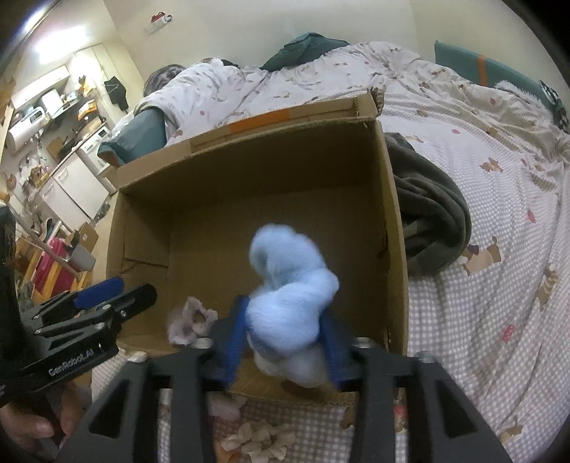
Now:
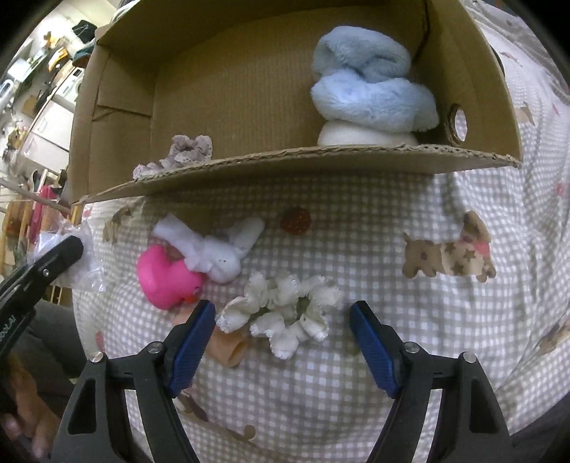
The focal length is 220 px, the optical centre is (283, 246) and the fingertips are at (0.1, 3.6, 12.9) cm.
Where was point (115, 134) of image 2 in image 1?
[140, 285]
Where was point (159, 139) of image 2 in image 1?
[176, 292]
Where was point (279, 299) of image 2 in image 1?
[258, 437]
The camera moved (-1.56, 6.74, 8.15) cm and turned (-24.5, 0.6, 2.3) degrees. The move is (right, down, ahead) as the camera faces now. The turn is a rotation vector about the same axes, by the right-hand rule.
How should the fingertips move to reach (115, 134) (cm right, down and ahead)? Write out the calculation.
Same point in image 1: (140, 285)
Lens distortion: too large to triangulate
Depth by eye: about 14.9 cm
Right of the camera: about -16.8 cm
Down from the camera: about -11.3 cm
From the fingertips = (right, down, depth) - fingertips = (-16.8, -11.3, 14.9) - (0.1, 3.6, 12.9) = (-16.9, -14.9, 2.0) cm
Between the fingers? no
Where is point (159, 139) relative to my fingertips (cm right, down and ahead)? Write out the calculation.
Same point in image 1: (176, 292)
Lens distortion: too large to triangulate
Depth by eye: about 19.0 cm
Right of the camera: about -13.4 cm
Down from the camera: about -11.6 cm
From the fingertips = (right, down, depth) - fingertips = (-13.4, -11.6, 19.0) - (0.1, 3.6, 12.9) = (-13.5, -15.2, 6.1) cm
Between the fingers? no
